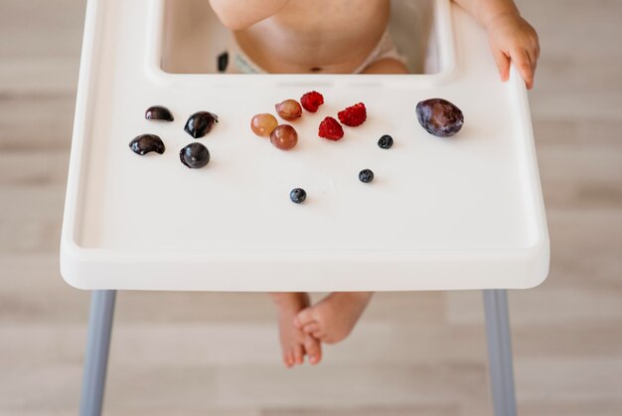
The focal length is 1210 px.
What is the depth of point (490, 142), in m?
1.140
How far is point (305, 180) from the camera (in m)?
1.118
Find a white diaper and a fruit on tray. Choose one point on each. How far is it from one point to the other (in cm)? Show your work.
White diaper: pixel (252, 68), depth ≈ 142.9 cm
Fruit on tray: pixel (439, 117), depth ≈ 112.7 cm
Difference in the image plane ≈ 20.5 cm
Depth difference = 142.9 − 112.7 = 30.2 cm
Distance = √(difference in the image plane² + depth difference²) = √(20.5² + 30.2²) = 36.5 cm
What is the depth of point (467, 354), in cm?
178.5
